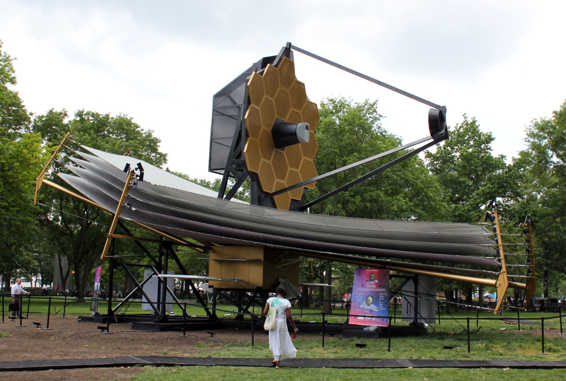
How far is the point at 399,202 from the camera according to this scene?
112ft

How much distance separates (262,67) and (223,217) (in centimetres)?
834

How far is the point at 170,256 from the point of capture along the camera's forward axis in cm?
5278

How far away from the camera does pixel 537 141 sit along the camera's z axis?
149 feet

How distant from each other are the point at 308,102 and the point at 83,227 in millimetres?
26943

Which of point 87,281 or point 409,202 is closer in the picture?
point 409,202

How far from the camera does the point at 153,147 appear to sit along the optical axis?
151 feet

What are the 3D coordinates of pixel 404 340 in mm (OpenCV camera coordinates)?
(3832, 4717, 15914)

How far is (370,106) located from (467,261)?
24.6 metres

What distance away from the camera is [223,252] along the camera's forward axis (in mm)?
20281

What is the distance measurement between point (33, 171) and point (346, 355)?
87.2 feet

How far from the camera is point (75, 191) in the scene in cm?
4003

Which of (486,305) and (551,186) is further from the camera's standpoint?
(551,186)

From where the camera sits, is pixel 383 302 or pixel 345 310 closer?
pixel 383 302

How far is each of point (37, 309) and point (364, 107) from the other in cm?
2700

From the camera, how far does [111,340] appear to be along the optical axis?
1490cm

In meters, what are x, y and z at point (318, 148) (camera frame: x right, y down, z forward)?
(2.59, -3.06, 36.97)

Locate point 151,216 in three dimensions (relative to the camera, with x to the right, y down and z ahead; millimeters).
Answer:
(-4715, 938, 18094)

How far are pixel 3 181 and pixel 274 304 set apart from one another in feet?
86.7

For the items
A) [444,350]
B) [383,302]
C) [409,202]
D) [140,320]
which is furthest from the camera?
[409,202]

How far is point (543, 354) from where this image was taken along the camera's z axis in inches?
513

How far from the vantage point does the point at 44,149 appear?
38.1 meters

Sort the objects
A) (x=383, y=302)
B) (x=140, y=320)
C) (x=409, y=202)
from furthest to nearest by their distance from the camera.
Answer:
(x=409, y=202) → (x=140, y=320) → (x=383, y=302)
